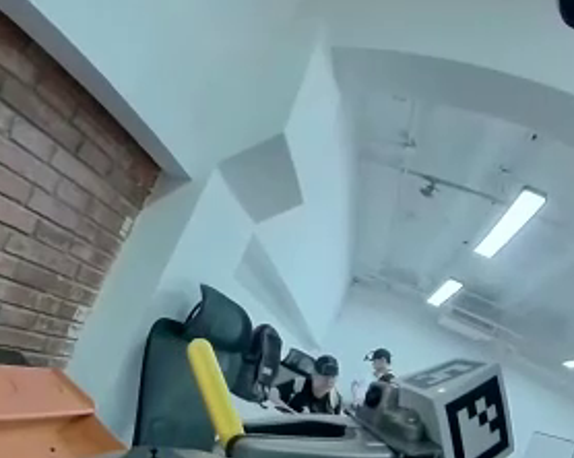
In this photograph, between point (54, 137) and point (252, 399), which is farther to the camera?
point (252, 399)

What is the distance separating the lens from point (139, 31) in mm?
617

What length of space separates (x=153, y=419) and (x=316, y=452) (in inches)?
27.31

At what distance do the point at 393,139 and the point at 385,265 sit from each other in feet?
9.256

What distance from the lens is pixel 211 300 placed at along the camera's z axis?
0.854m

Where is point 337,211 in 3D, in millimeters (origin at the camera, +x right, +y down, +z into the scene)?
(451, -159, 3022)

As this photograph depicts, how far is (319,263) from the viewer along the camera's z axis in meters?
2.830

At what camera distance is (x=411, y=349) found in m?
5.361

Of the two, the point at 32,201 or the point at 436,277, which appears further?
the point at 436,277

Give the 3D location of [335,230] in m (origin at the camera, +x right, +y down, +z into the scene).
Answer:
(0.456, 0.006, 3.172)

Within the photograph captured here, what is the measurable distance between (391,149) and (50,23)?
301.0cm

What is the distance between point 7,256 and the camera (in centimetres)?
50.2

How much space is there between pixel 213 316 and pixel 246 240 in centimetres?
43.6

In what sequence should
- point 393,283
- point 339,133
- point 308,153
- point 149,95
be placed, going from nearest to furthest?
point 149,95, point 308,153, point 339,133, point 393,283

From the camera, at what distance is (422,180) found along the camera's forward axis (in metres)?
3.268

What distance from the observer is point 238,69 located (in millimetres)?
1005

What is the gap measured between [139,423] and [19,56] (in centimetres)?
90.9

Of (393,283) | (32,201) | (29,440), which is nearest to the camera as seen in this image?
(29,440)

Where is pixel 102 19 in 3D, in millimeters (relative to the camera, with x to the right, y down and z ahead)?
(-315, -446, 522)

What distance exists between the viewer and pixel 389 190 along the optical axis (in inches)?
144.41

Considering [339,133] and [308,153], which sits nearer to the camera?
[308,153]

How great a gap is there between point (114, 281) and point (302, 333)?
3.258 meters

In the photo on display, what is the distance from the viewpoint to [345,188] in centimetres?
316.2
